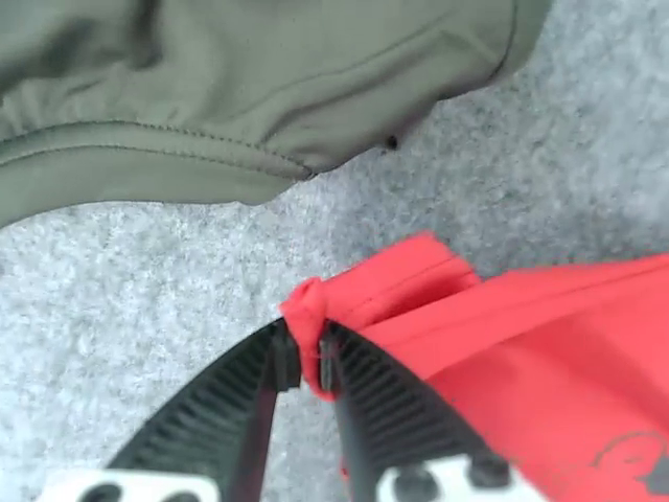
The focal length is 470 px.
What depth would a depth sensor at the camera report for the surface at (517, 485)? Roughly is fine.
0.07 m

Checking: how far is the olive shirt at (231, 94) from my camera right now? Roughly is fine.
0.15 m

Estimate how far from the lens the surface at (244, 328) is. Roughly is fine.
0.18 m

